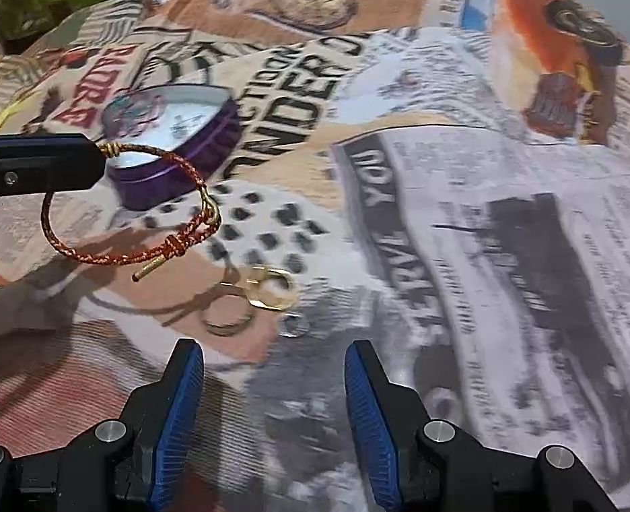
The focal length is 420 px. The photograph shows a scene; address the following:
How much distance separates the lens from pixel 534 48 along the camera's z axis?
0.479 m

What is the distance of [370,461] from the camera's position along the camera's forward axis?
0.088 m

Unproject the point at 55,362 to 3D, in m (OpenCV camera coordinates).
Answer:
(-0.095, 0.040, 0.129)

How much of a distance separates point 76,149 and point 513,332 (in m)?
0.191

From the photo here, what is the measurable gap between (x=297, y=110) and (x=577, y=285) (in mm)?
222

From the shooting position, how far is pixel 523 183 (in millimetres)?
233

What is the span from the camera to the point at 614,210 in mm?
236

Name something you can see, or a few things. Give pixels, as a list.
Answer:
- bracelet (120, 223)

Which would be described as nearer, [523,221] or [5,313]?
[5,313]

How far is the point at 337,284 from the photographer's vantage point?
6.62 inches

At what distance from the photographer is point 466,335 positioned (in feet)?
0.523

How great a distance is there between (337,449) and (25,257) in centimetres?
21.3

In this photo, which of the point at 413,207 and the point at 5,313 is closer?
the point at 5,313

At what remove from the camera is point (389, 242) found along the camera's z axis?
7.46 inches

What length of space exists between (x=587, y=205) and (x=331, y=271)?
0.191 metres

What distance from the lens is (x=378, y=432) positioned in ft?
0.277

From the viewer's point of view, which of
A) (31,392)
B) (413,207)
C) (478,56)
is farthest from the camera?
(478,56)

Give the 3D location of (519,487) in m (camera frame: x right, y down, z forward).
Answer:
(0.043, 0.046, 0.067)
